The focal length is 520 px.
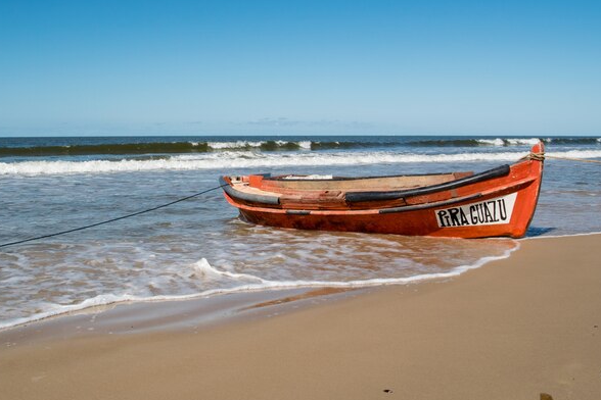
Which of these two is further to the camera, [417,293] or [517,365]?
[417,293]

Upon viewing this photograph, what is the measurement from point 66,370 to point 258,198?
18.3 feet

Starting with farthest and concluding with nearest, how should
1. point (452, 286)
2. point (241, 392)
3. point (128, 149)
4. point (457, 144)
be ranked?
point (457, 144), point (128, 149), point (452, 286), point (241, 392)

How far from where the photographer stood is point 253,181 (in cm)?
985

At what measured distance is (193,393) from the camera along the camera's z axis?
2.70 meters

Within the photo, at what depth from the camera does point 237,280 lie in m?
5.09

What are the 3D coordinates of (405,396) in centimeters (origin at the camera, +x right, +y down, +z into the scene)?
(53, 99, 262)

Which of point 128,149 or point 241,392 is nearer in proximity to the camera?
point 241,392

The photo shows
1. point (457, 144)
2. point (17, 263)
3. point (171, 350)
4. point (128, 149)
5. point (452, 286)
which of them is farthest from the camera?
point (457, 144)

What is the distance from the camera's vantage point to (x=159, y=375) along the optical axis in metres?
2.93

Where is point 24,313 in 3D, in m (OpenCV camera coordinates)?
(-2.16, 0.89, 4.09)

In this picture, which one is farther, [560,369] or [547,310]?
[547,310]

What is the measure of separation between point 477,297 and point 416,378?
1.79m

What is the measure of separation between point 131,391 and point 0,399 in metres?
0.65

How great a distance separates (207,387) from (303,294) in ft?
6.38

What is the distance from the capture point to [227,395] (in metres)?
2.67

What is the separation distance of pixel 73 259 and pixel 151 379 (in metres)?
3.54

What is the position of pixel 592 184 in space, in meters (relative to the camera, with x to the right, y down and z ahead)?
(7.88, -0.43, 14.05)

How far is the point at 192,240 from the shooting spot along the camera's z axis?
717 centimetres

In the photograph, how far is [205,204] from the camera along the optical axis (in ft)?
36.2

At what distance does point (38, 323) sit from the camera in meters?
3.87

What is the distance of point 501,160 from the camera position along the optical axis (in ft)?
94.1

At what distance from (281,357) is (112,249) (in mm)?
4013
